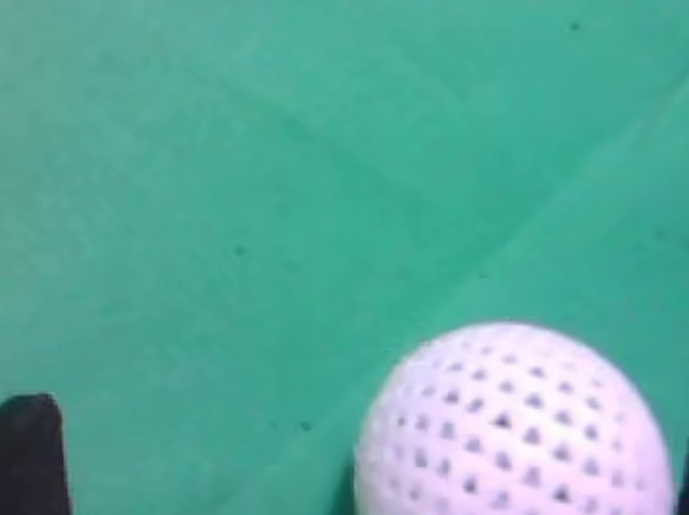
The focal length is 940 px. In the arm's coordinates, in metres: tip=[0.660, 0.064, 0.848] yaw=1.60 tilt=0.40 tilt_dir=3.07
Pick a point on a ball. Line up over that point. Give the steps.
Ball: pixel (514, 485)
Going straight down, the gripper lands at: (383, 468)
Offset right in the image ≈ 0.014 m
Offset up in the image ≈ 0.001 m
Image right, in the arm's axes = (cos(yaw), sin(yaw)) = (cos(1.60), sin(1.60)) = (-0.029, 1.000)
Image up, in the arm's axes = (-sin(yaw), cos(yaw)) = (-1.000, -0.029)
Move = offset right * image right + offset up * image up = 0.014 * (-0.029, 1.000) + 0.001 * (-1.000, -0.029) = (-0.001, 0.014) m
Target = tip + move = (0.660, 0.064) + (-0.001, 0.014) = (0.659, 0.078) m
Distance to move = sqrt((-0.001)^2 + 0.014^2) = 0.014 m
Already lined up (within 0.02 m)? 0.014 < 0.02, so yes
